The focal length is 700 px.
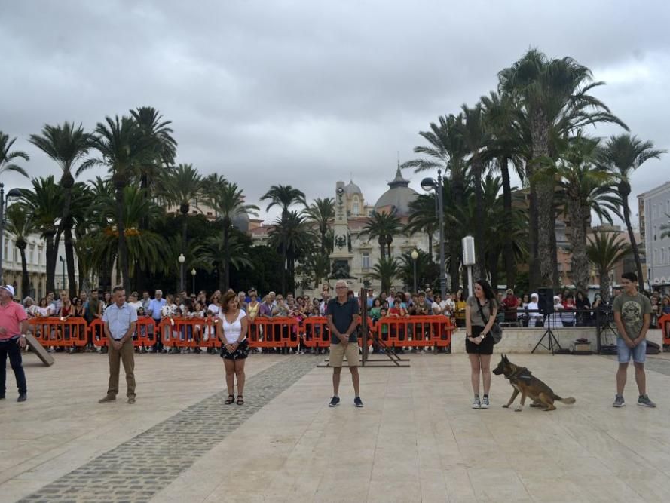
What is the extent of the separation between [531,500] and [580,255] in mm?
25391

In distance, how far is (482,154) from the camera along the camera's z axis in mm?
34553

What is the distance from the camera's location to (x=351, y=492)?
5502 mm

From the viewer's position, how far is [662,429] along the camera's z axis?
781 centimetres

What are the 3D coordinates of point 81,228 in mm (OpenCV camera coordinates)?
(-17511, -1558, 48149)

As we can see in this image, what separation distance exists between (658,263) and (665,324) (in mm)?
67111

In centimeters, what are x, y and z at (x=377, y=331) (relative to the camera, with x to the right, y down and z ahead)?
(115, 218, 1919)

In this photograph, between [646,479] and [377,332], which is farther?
[377,332]

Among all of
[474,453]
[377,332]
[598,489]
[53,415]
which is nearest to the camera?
[598,489]

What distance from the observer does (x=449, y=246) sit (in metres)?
46.5

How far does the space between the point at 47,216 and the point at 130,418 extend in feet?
121

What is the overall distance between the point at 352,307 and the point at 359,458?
336 cm

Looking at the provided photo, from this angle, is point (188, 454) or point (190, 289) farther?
point (190, 289)

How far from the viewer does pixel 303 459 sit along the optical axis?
6.63m

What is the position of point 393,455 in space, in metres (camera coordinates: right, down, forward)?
(0.57, 1.96, 6.76)

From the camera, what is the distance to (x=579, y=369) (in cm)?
1433

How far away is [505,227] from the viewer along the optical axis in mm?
39705

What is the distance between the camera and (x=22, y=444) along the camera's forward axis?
7.45 m

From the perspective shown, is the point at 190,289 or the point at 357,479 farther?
the point at 190,289

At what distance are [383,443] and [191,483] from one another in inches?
89.2

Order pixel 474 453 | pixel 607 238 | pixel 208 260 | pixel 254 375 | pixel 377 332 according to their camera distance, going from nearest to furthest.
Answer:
pixel 474 453 → pixel 254 375 → pixel 377 332 → pixel 607 238 → pixel 208 260

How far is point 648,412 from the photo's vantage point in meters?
8.88

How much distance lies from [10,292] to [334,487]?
740cm
